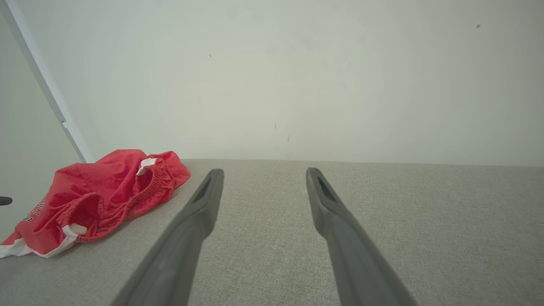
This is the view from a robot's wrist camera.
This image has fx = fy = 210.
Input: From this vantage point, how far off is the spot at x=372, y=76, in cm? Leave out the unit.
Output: 41.9
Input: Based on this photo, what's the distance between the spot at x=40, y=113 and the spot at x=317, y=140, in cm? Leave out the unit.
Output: 117.5
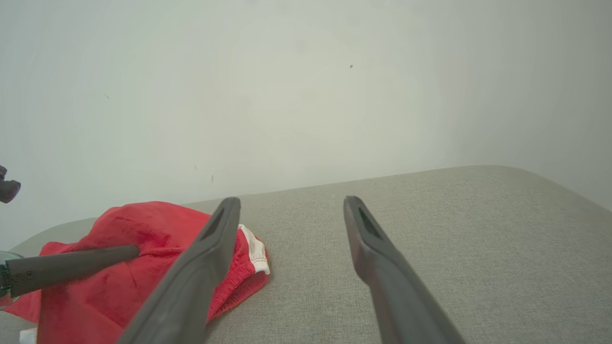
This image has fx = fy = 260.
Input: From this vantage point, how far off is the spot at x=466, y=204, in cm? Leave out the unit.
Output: 35.6
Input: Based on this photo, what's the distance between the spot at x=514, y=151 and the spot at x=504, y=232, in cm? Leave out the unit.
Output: 39.6
